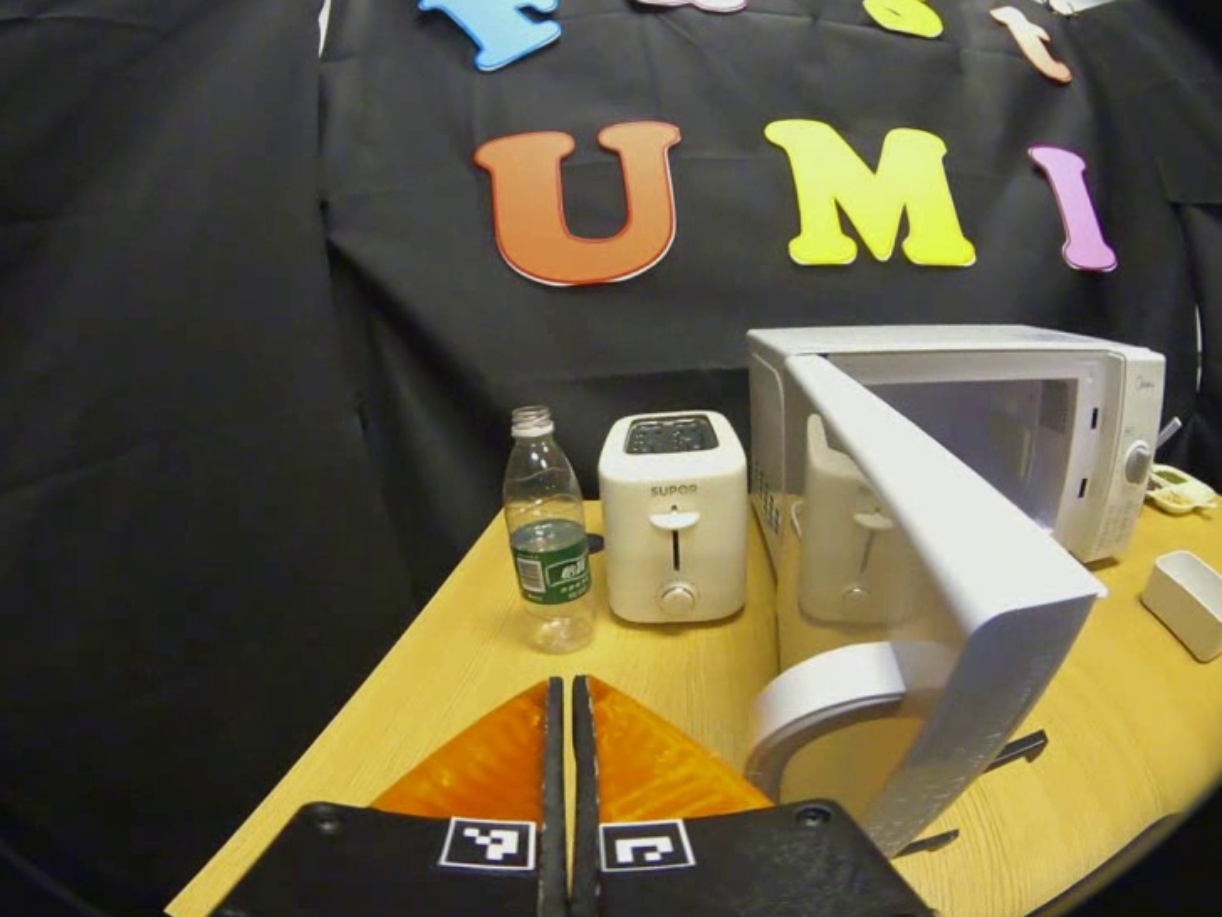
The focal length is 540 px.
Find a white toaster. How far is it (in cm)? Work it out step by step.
Pixel: (673, 457)
Edge pixels: (602, 521), (748, 512)
Size in the image = √((748 - 602)² + (521 - 512)²) = 146 px
Real size ≈ 11.4 cm
Distance = focal length × real size / size in the image = 540 × 11.4 / 146 = 42.2 cm
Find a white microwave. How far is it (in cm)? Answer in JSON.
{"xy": [927, 524], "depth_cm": 10.7}
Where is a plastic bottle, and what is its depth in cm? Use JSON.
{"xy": [546, 516], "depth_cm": 37.5}
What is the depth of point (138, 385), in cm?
45.5
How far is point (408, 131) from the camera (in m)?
0.666
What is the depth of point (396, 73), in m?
0.639
